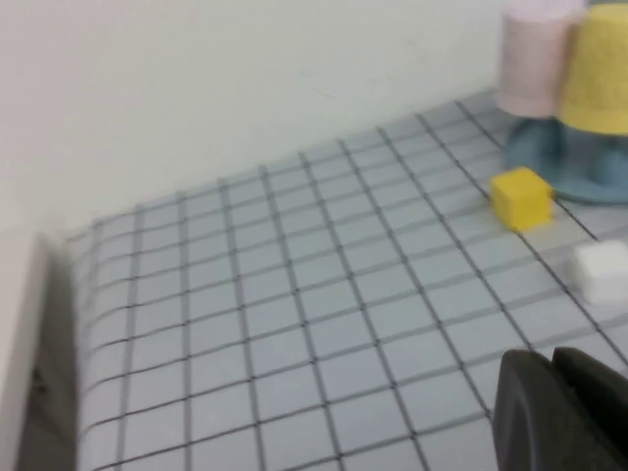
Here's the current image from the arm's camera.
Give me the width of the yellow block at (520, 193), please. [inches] About 2.0 inches across.
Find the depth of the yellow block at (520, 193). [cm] About 49.4 centimetres.
